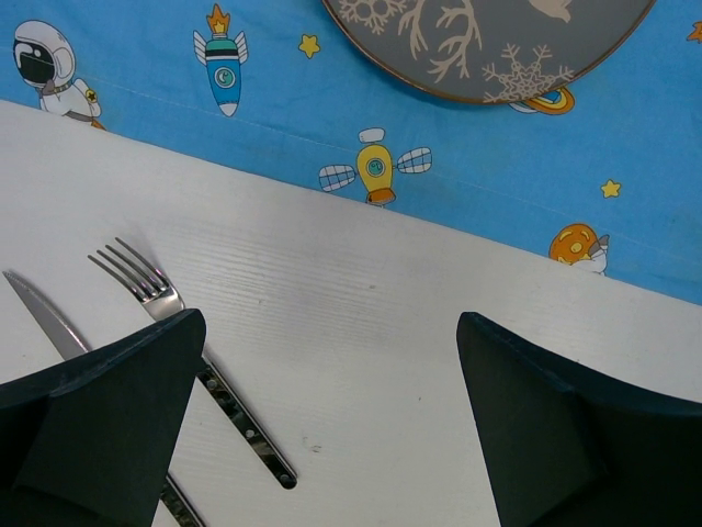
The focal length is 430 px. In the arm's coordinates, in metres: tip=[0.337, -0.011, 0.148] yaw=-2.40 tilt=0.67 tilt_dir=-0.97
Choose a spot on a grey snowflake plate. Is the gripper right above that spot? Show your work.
Grey snowflake plate: pixel (486, 52)
Going straight down, the gripper lands at: (317, 253)
Gap right in the image ≈ 0.097 m
Gap up in the image ≈ 0.117 m
Image right, in the arm's axes = (cos(yaw), sin(yaw)) = (cos(-2.40), sin(-2.40)) = (-0.737, -0.675)
Image up, in the arm's axes = (-sin(yaw), cos(yaw)) = (0.675, -0.737)
Move = gap right × image right + gap up × image up = 0.097 × (-0.737, -0.675) + 0.117 × (0.675, -0.737) = (0.007, -0.152) m
Target = tip + move = (0.337, -0.011) + (0.007, -0.152) = (0.344, -0.163) m
Length of the move = √(0.007² + (-0.152)²) = 0.152 m
Lined up (within 0.02 m)? 0.152 ≥ 0.02, so no
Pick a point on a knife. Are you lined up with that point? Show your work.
Knife: pixel (59, 329)
Going straight down, the gripper lands at: (317, 253)
Gap right in the image ≈ -0.169 m
Gap up in the image ≈ -0.050 m
Image right, in the arm's axes = (cos(yaw), sin(yaw)) = (cos(-2.40), sin(-2.40)) = (-0.737, -0.675)
Image up, in the arm's axes = (-sin(yaw), cos(yaw)) = (0.675, -0.737)
Move = gap right × image right + gap up × image up = -0.169 × (-0.737, -0.675) + (-0.050) × (0.675, -0.737) = (0.091, 0.151) m
Target = tip + move = (0.337, -0.011) + (0.091, 0.151) = (0.428, 0.140) m
Length of the move = √(0.091² + 0.151²) = 0.176 m
Lined up (within 0.02 m)? 0.176 ≥ 0.02, so no
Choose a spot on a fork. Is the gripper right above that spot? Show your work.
Fork: pixel (139, 277)
Going straight down, the gripper lands at: (317, 253)
Gap right in the image ≈ -0.113 m
Gap up in the image ≈ -0.014 m
Image right, in the arm's axes = (cos(yaw), sin(yaw)) = (cos(-2.40), sin(-2.40)) = (-0.737, -0.675)
Image up, in the arm's axes = (-sin(yaw), cos(yaw)) = (0.675, -0.737)
Move = gap right × image right + gap up × image up = -0.113 × (-0.737, -0.675) + (-0.014) × (0.675, -0.737) = (0.074, 0.087) m
Target = tip + move = (0.337, -0.011) + (0.074, 0.087) = (0.411, 0.076) m
Length of the move = √(0.074² + 0.087²) = 0.114 m
Lined up (within 0.02 m)? 0.114 ≥ 0.02, so no
